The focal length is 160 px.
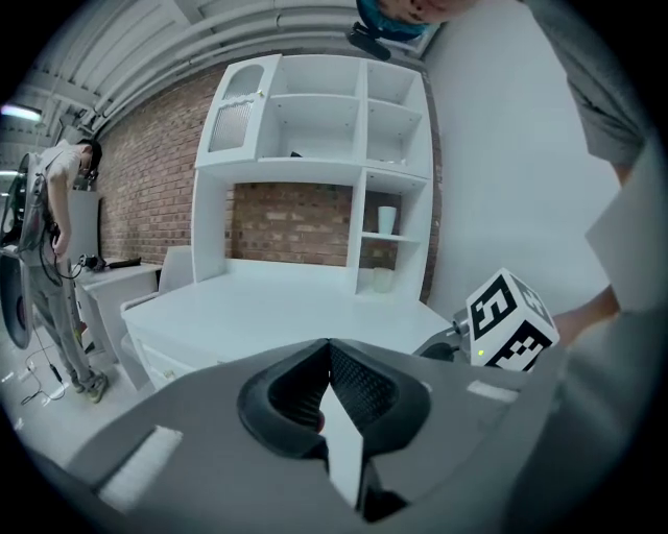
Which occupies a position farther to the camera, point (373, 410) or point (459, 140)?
point (459, 140)

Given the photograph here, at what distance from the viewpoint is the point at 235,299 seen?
497mm

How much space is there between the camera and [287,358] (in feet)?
0.249

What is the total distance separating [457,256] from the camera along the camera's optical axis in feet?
2.535

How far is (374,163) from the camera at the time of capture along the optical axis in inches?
20.93

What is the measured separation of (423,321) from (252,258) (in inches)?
36.54

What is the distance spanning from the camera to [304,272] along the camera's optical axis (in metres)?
0.835

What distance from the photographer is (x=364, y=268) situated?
84.6cm

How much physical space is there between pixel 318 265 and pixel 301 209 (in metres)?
0.340

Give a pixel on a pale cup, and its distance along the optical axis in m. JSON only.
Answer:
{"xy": [386, 219], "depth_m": 0.658}

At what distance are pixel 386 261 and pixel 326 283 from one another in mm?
409

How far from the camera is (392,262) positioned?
94.2 centimetres

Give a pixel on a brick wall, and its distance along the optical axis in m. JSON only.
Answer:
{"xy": [296, 221], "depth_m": 0.874}

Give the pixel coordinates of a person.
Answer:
[58, 198]

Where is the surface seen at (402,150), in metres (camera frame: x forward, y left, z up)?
(0.734, -0.390, 0.648)

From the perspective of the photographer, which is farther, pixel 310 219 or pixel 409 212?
pixel 310 219

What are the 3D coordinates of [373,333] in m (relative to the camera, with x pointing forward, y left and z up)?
(0.382, -0.103, -0.176)

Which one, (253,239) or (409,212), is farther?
(253,239)

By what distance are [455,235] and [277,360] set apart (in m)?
1.062

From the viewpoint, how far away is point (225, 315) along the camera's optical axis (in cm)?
39.0
